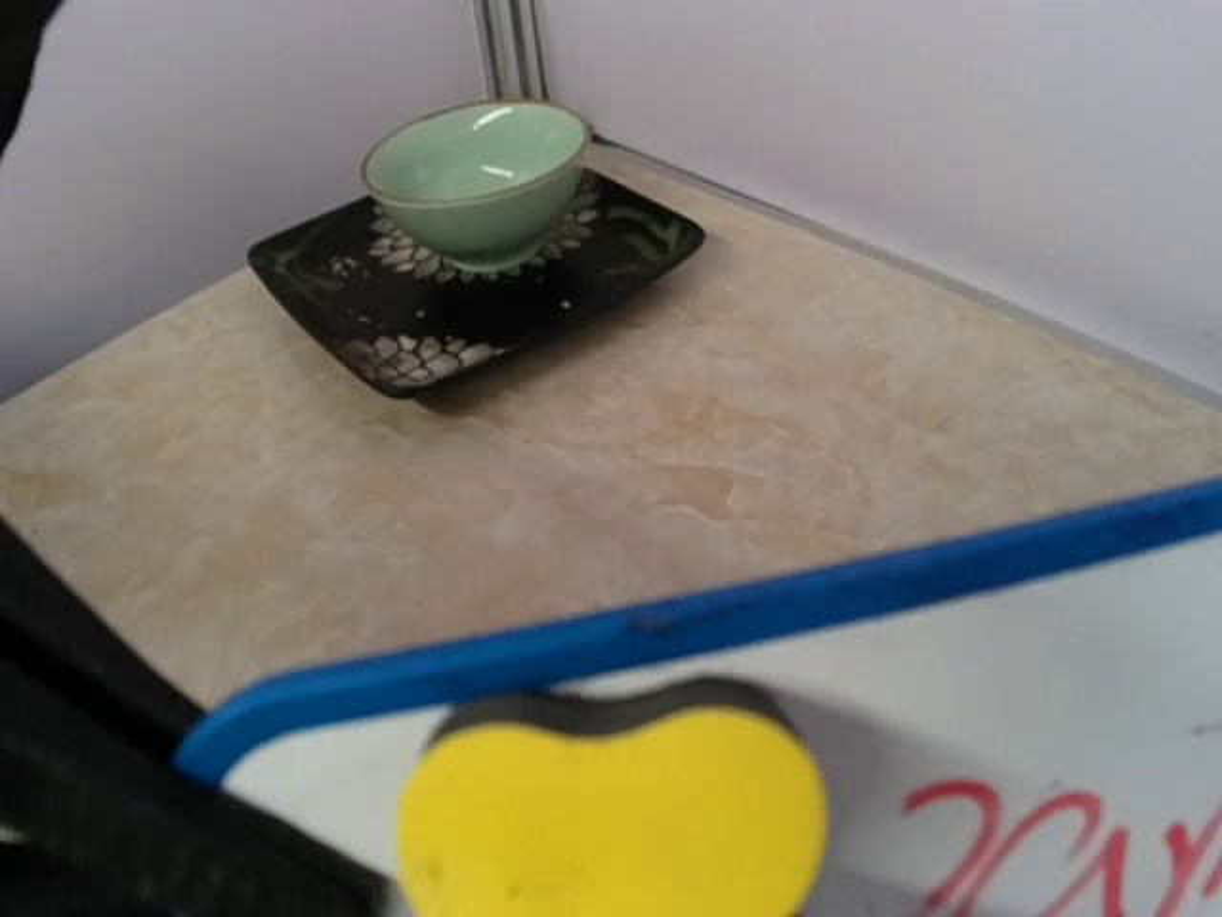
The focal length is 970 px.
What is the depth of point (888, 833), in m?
0.101
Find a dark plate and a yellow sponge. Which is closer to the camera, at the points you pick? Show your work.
Dark plate: pixel (384, 318), depth ≈ 48.9 cm
Yellow sponge: pixel (611, 812), depth ≈ 7.7 cm
Compare the depths: 7.7 < 48.9
Closer to the camera: yellow sponge
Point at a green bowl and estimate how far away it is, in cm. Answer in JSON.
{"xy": [478, 169], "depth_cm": 52.8}
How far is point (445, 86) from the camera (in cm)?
66.4
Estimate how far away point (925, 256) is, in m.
0.526
